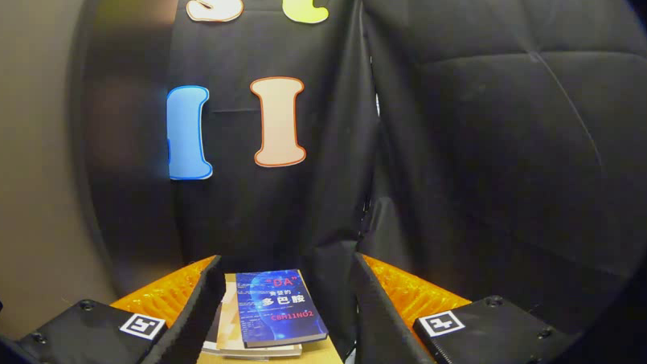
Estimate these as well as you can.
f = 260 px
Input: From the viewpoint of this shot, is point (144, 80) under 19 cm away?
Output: no
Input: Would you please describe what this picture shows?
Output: A gripper with two orange and black fingers faces a small stack of books, with black fabric and colourful cut-out shapes behind it.
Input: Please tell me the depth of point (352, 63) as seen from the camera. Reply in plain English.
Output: I'd say 80.6 cm.
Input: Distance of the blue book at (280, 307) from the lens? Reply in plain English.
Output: Close to 51.9 cm.
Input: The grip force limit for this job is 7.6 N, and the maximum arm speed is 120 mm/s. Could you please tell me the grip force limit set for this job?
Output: 7.6 N
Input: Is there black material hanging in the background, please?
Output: Yes, there is.
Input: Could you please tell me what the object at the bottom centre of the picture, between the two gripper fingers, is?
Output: It is a blue book lying on top of a small stack.
